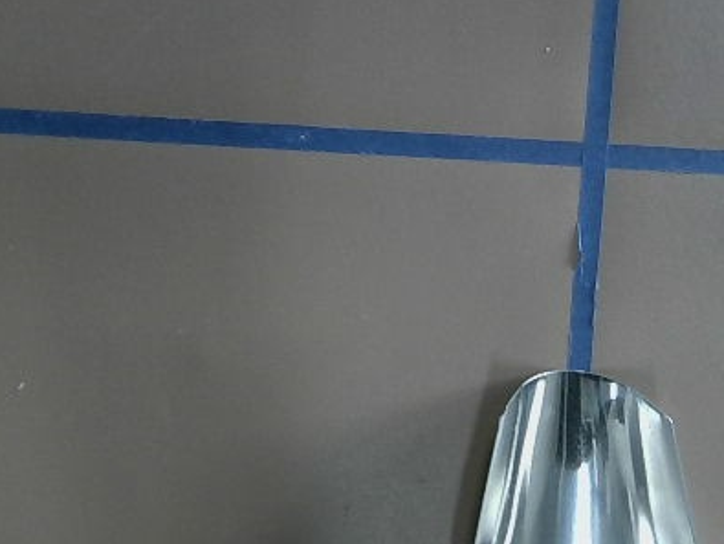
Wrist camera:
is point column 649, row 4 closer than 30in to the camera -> yes
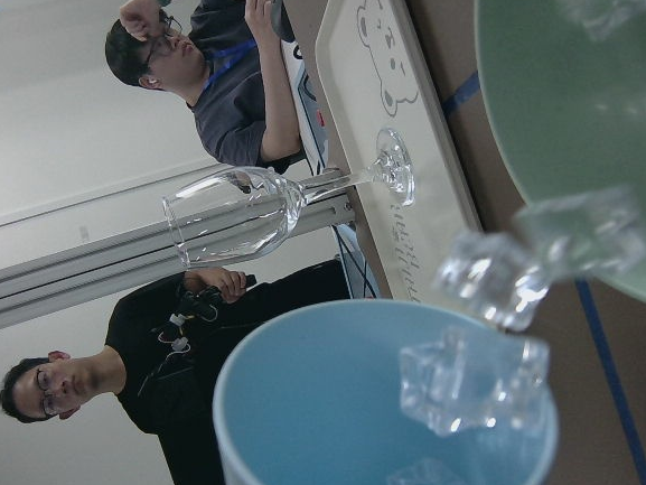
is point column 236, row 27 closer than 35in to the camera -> no
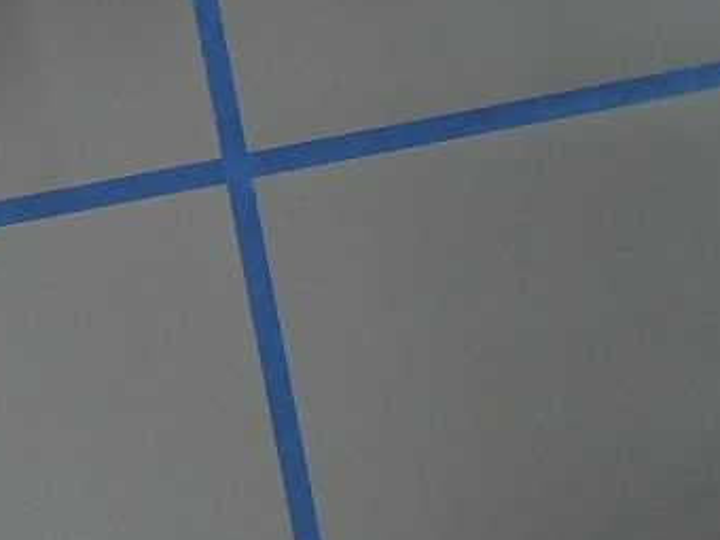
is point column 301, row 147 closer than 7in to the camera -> no
